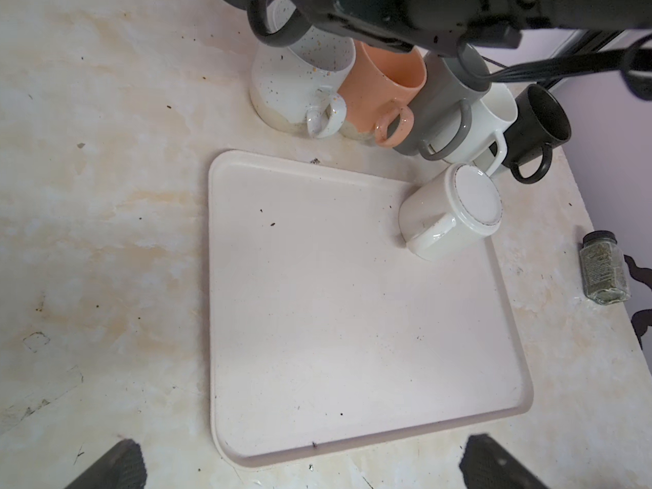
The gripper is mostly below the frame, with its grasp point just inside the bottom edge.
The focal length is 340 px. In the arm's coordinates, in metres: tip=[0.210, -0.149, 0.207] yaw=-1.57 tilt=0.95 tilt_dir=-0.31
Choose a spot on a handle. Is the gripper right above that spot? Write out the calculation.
Handle: pixel (427, 238)
Spot straight below the gripper: (196, 442)
Offset right in the image ≈ 0.214 m
Offset up in the image ≈ 0.182 m
Image right, in the arm's axes = (cos(yaw), sin(yaw)) = (cos(-1.57), sin(-1.57)) = (0.001, -1.000)
Image up, in the arm's axes = (-sin(yaw), cos(yaw)) = (1.000, 0.001)
Move = offset right × image right + offset up × image up = 0.214 × (0.001, -1.000) + 0.182 × (1.000, 0.001) = (0.182, -0.214) m
New position = tip + move = (0.210, -0.149) + (0.182, -0.214) = (0.392, -0.363) m
Distance to move = √(0.182² + (-0.214)²) = 0.281 m
Lined up (within 0.02 m)? 0.281 ≥ 0.02, so no
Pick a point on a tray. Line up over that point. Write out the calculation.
Tray: pixel (366, 347)
Spot straight below the gripper: (196, 442)
Offset right in the image ≈ 0.158 m
Offset up in the image ≈ 0.078 m
Image right, in the arm's axes = (cos(yaw), sin(yaw)) = (cos(-1.57), sin(-1.57)) = (0.001, -1.000)
Image up, in the arm's axes = (-sin(yaw), cos(yaw)) = (1.000, 0.001)
Move = offset right × image right + offset up × image up = 0.158 × (0.001, -1.000) + 0.078 × (1.000, 0.001) = (0.078, -0.158) m
New position = tip + move = (0.210, -0.149) + (0.078, -0.158) = (0.288, -0.307) m
Distance to move = √(0.078² + (-0.158)²) = 0.176 m
Lined up before the move (within 0.02 m)? 0.176 ≥ 0.02, so no
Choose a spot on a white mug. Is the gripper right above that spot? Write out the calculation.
White mug: pixel (451, 212)
Spot straight below the gripper: (196, 442)
Offset right in the image ≈ 0.223 m
Offset up in the image ≈ 0.198 m
Image right, in the arm's axes = (cos(yaw), sin(yaw)) = (cos(-1.57), sin(-1.57)) = (0.001, -1.000)
Image up, in the arm's axes = (-sin(yaw), cos(yaw)) = (1.000, 0.001)
Move = offset right × image right + offset up × image up = 0.223 × (0.001, -1.000) + 0.198 × (1.000, 0.001) = (0.198, -0.223) m
New position = tip + move = (0.210, -0.149) + (0.198, -0.223) = (0.408, -0.372) m
Distance to move = √(0.198² + (-0.223)²) = 0.298 m
Lined up (within 0.02 m)? 0.298 ≥ 0.02, so no
